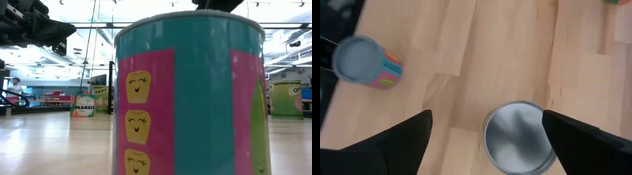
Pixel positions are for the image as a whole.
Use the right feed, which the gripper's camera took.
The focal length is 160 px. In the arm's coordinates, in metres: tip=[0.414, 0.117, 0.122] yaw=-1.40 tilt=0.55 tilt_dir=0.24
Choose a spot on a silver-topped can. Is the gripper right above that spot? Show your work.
Silver-topped can: at (518, 140)
Where the gripper would land: (488, 117)
Offset right in the image ≈ 0.027 m
Offset up in the image ≈ -0.021 m
Image right, in the arm's axes = (cos(yaw), sin(yaw)) = (cos(-1.40), sin(-1.40)) = (0.170, -0.985)
Image up, in the arm's axes = (-sin(yaw), cos(yaw)) = (0.985, 0.170)
Move = offset right · image right + offset up · image up = 0.027 · (0.170, -0.985) + (-0.021) · (0.985, 0.170) = (-0.016, -0.030) m
New position = tip + move = (0.414, 0.117) + (-0.016, -0.030) = (0.398, 0.087) m
Length of the move = √((-0.016)² + (-0.030)²) = 0.034 m
Lined up (within 0.02 m)? 0.034 ≥ 0.02, so no
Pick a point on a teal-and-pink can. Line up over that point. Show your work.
Teal-and-pink can: at (366, 63)
Where the gripper would land: (488, 117)
Offset right in the image ≈ -0.157 m
Offset up in the image ≈ 0.069 m
Image right, in the arm's axes = (cos(yaw), sin(yaw)) = (cos(-1.40), sin(-1.40)) = (0.170, -0.985)
Image up, in the arm's axes = (-sin(yaw), cos(yaw)) = (0.985, 0.170)
Move = offset right · image right + offset up · image up = -0.157 · (0.170, -0.985) + 0.069 · (0.985, 0.170) = (0.041, 0.166) m
New position = tip + move = (0.414, 0.117) + (0.041, 0.166) = (0.455, 0.283) m
Length of the move = √(0.041² + 0.166²) = 0.171 m
Lined up already (within 0.02 m)? 0.171 ≥ 0.02, so no
